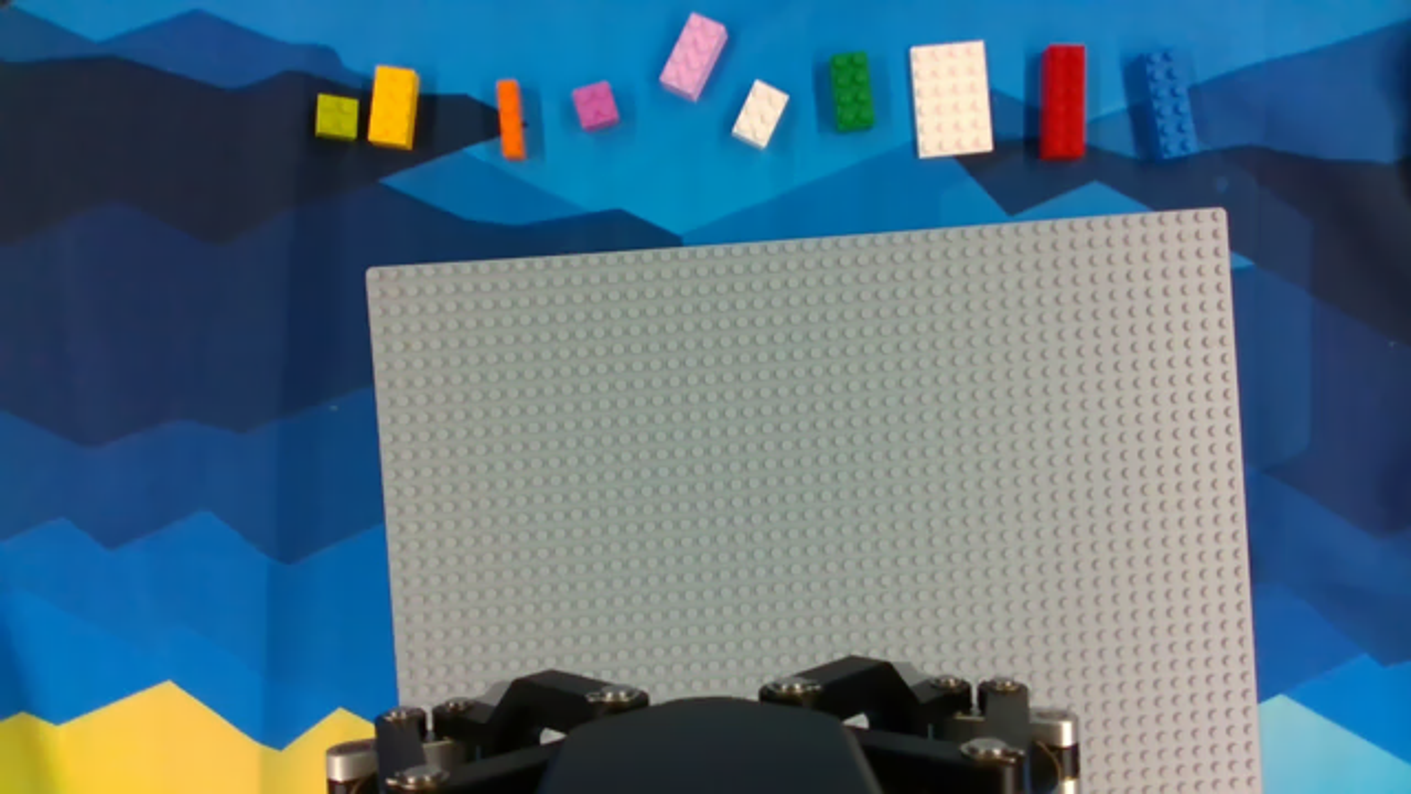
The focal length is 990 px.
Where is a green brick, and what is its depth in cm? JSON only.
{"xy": [849, 73], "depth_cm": 43.9}
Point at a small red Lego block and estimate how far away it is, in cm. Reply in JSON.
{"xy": [1065, 56], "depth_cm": 44.1}
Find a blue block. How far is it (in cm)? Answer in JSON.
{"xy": [1169, 69], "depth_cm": 44.8}
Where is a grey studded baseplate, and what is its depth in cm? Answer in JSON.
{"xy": [766, 459], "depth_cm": 44.8}
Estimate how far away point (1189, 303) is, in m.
0.45
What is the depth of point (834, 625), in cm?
45.0
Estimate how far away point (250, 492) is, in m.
0.44
